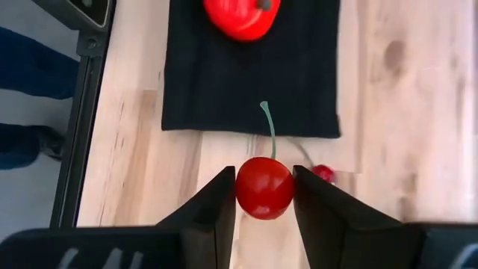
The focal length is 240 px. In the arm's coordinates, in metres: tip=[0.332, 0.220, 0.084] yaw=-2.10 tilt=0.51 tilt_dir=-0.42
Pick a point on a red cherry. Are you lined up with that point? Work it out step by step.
Red cherry: pixel (264, 188)
Where the gripper would land: (267, 176)
Gap right in the image ≈ -0.001 m
Gap up in the image ≈ -0.004 m
Image right, in the arm's axes = (cos(yaw), sin(yaw)) = (cos(-2.10), sin(-2.10)) = (-0.505, -0.863)
Image up, in the arm's axes = (-sin(yaw), cos(yaw)) = (0.863, -0.505)
Move = gap right × image right + gap up × image up = -0.001 × (-0.505, -0.863) + (-0.004) × (0.863, -0.505) = (-0.003, 0.003) m
Goal = tip + move = (0.332, 0.220) + (-0.003, 0.003) = (0.329, 0.223) m
Distance to move = √((-0.003)² + 0.003²) = 0.004 m
Lined up (within 0.02 m)? 0.004 < 0.02, so yes
